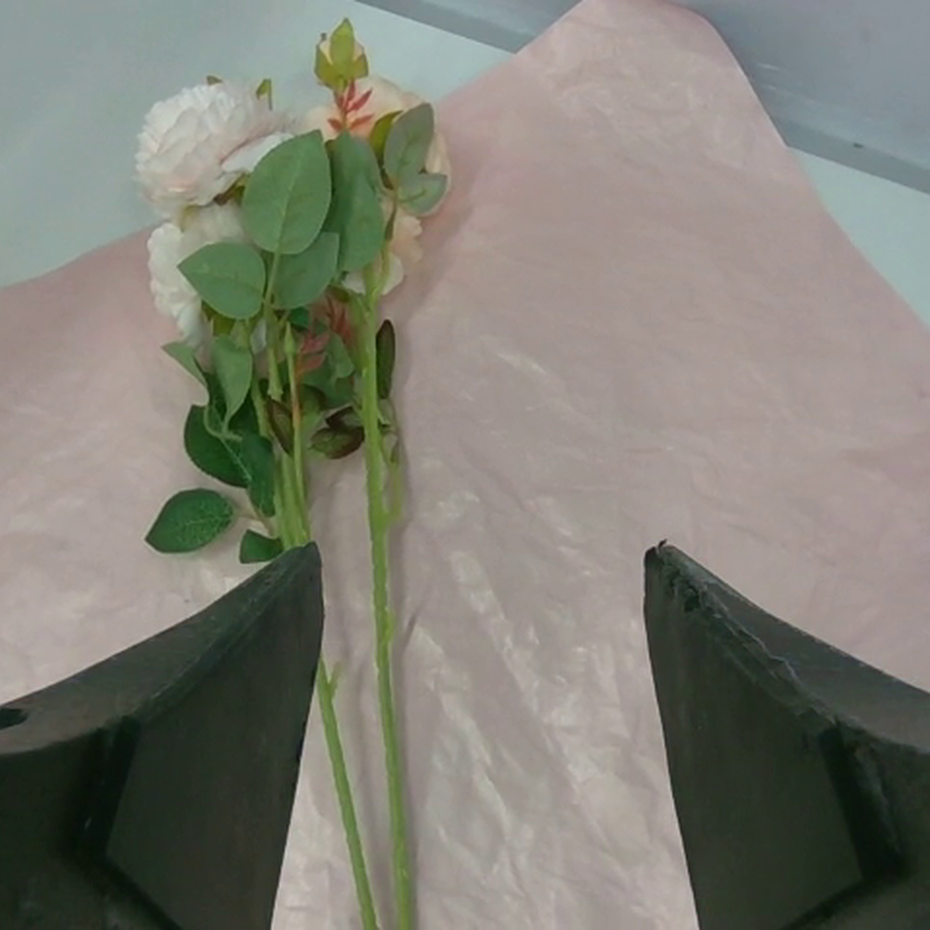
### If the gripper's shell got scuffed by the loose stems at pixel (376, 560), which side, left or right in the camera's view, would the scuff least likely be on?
right

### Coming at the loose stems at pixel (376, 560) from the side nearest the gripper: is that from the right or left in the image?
right

